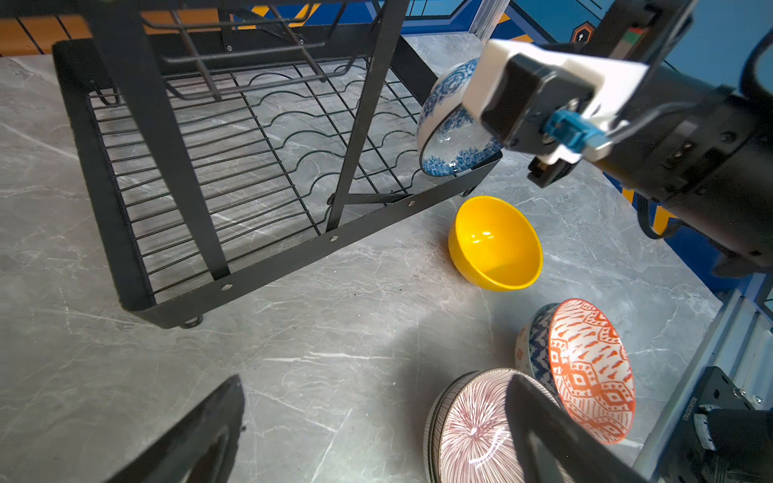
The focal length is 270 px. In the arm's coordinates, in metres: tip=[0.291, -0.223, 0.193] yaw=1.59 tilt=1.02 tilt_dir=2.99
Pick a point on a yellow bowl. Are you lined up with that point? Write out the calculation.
Yellow bowl: at (495, 246)
Going straight down, the gripper lands at: (321, 401)
Error right in the image ≈ 0.207 m
Error up in the image ≈ 0.163 m
Image right, in the arm's axes = (cos(yaw), sin(yaw)) = (cos(1.59), sin(1.59)) = (-0.019, 1.000)
Image up, in the arm's axes = (-sin(yaw), cos(yaw)) = (-1.000, -0.019)
Move = error right · image right + error up · image up = 0.207 · (-0.019, 1.000) + 0.163 · (-1.000, -0.019) = (-0.167, 0.204) m
Goal = tip + move = (0.291, -0.223) + (-0.167, 0.204) = (0.124, -0.019) m
Length of the move = √((-0.167)² + 0.204²) = 0.264 m
Lined up (within 0.02 m)? 0.264 ≥ 0.02, so no
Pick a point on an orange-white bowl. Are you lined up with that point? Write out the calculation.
Orange-white bowl: at (590, 367)
Going straight down, the gripper lands at: (321, 401)
Error right in the image ≈ 0.285 m
Error up in the image ≈ 0.028 m
Image right, in the arm's axes = (cos(yaw), sin(yaw)) = (cos(1.59), sin(1.59)) = (-0.019, 1.000)
Image up, in the arm's axes = (-sin(yaw), cos(yaw)) = (-1.000, -0.019)
Move = error right · image right + error up · image up = 0.285 · (-0.019, 1.000) + 0.028 · (-1.000, -0.019) = (-0.033, 0.284) m
Goal = tip + move = (0.291, -0.223) + (-0.033, 0.284) = (0.258, 0.061) m
Length of the move = √((-0.033)² + 0.284²) = 0.286 m
Lined up (within 0.02 m)? 0.286 ≥ 0.02, so no
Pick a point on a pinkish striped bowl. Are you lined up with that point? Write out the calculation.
Pinkish striped bowl: at (468, 431)
Going straight down, the gripper lands at: (321, 401)
Error right in the image ≈ 0.128 m
Error up in the image ≈ -0.022 m
Image right, in the arm's axes = (cos(yaw), sin(yaw)) = (cos(1.59), sin(1.59)) = (-0.019, 1.000)
Image up, in the arm's axes = (-sin(yaw), cos(yaw)) = (-1.000, -0.019)
Move = error right · image right + error up · image up = 0.128 · (-0.019, 1.000) + (-0.022) · (-1.000, -0.019) = (0.020, 0.128) m
Goal = tip + move = (0.291, -0.223) + (0.020, 0.128) = (0.311, -0.095) m
Length of the move = √(0.020² + 0.128²) = 0.130 m
Lined up (within 0.02 m)? 0.130 ≥ 0.02, so no
